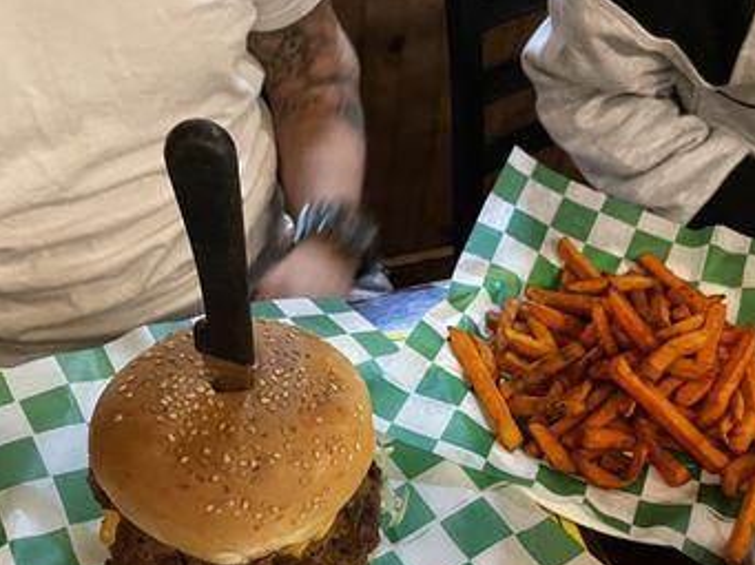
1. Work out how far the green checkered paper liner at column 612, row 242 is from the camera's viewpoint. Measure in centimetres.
Around 83.2cm
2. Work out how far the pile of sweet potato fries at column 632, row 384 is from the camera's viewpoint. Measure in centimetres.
Around 73.0cm
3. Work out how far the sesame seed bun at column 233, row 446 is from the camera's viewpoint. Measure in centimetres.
Around 62.8cm
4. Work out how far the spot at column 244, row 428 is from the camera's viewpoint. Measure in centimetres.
Around 63.2cm
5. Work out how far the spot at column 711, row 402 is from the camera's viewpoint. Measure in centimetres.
Around 73.7cm
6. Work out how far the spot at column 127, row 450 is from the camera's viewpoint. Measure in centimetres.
Around 63.2cm
